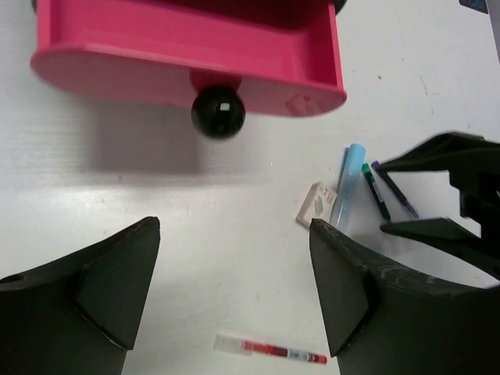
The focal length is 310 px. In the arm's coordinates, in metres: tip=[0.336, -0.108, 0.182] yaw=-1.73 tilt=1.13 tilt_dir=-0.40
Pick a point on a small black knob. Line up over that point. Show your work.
Small black knob: at (217, 112)
Spot straight below the gripper: (158, 236)
Gap right in the picture ≈ -0.006 m, after correcting for the viewing angle (in raw pixels, the point is right of the landing spot)
Gap up in the picture ≈ 0.061 m
Picture right, in the arm's axes = (cos(yaw), sin(yaw)) = (cos(-1.73), sin(-1.73)) = (-0.159, -0.987)
Picture up, in the arm's axes = (-sin(yaw), cos(yaw)) = (0.987, -0.159)
Move = gap right × picture right + gap up × picture up = -0.006 × (-0.159, -0.987) + 0.061 × (0.987, -0.159) = (0.061, -0.004) m
Target = tip + move = (0.336, -0.108) + (0.061, -0.004) = (0.397, -0.112) m
Distance to move = √(0.061² + (-0.004)²) = 0.061 m
Lined up before the move (within 0.02 m)? 0.061 ≥ 0.02, so no
